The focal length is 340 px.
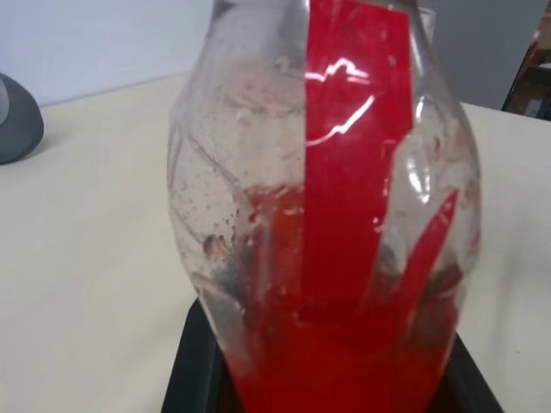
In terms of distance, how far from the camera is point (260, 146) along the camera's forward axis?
19.0 centimetres

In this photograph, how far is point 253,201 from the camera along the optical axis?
0.532 feet

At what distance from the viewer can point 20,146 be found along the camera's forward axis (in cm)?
37.1

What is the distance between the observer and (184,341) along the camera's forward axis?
0.212 ft

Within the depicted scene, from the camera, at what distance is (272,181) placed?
17.1cm

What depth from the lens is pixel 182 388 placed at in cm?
6.1
